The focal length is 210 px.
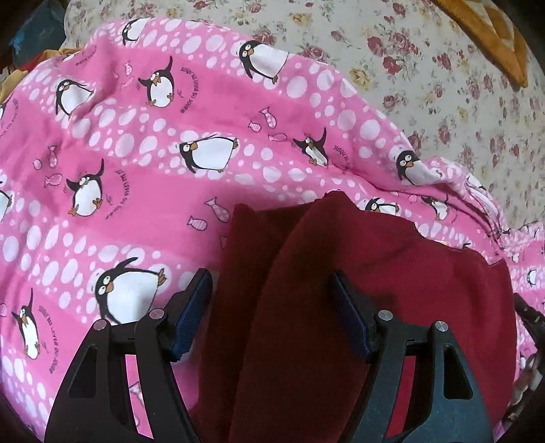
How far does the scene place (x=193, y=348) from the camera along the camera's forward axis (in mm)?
93

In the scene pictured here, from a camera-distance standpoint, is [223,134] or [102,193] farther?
[223,134]

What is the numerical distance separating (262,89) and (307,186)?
0.107 metres

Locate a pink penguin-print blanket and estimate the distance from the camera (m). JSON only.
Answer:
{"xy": [136, 153], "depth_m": 0.160}

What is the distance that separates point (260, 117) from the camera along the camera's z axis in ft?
0.642

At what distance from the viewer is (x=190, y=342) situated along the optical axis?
0.075 meters

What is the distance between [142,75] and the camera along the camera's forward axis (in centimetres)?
15.8

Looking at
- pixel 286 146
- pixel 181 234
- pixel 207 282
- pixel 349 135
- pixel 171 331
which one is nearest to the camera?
pixel 171 331

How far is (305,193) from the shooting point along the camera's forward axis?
0.187 metres

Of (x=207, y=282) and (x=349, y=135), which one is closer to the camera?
(x=207, y=282)

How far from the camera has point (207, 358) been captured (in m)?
0.084

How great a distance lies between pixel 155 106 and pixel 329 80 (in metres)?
0.179

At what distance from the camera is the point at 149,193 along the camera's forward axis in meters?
0.149

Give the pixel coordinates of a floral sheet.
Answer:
[442,85]

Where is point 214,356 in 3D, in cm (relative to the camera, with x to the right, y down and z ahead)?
(-2.7, 6.5, 8.4)

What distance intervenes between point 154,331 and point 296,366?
63 millimetres

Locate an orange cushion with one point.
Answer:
[494,37]

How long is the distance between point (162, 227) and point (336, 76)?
0.662 ft

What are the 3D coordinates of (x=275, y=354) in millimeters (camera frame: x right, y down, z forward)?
(3, 60, 82)

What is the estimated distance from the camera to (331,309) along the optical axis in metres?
0.099

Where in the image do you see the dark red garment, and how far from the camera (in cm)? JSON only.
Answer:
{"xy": [306, 289], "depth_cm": 10.4}
